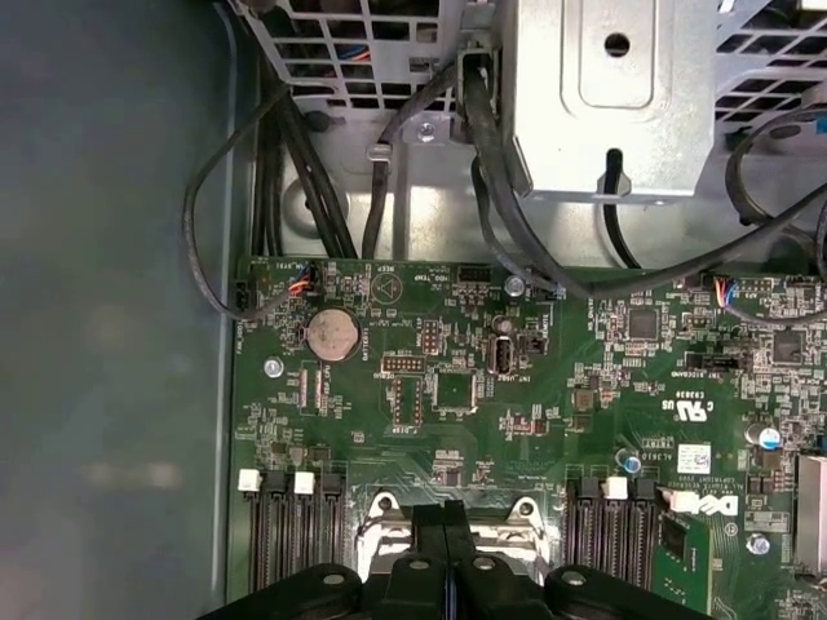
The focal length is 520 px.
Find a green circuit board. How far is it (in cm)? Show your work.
Pixel: (420, 384)
Edge pixels: (231, 427), (801, 449)
Span in pixels = √((801 - 231)² + (449 - 427)²) = 570 px
True span ≈ 22.7 cm
Distance from the camera = focal length · true span / span in pixels = 520 · 22.7 / 570 = 20.7 cm
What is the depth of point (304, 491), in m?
0.188
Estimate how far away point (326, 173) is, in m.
0.213
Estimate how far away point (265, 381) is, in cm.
20.4
